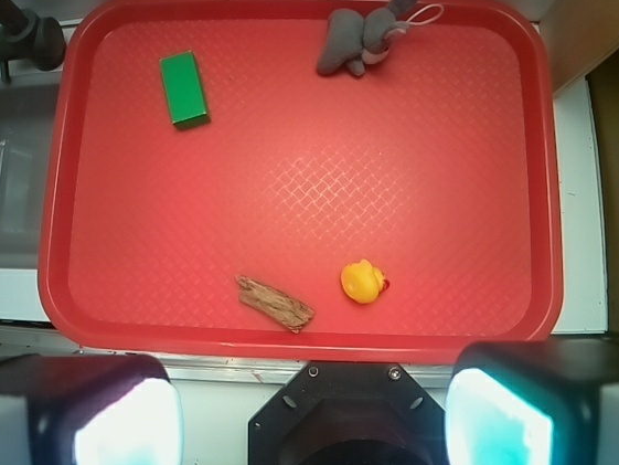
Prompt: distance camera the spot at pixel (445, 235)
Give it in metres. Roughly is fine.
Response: 0.31

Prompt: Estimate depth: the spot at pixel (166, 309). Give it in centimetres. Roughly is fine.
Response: 30

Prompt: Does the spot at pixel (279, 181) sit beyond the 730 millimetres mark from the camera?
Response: No.

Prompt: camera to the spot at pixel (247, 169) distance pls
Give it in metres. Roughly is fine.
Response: 0.32

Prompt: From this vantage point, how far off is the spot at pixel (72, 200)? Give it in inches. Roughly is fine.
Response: 12

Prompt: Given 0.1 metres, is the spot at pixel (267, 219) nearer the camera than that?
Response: No.

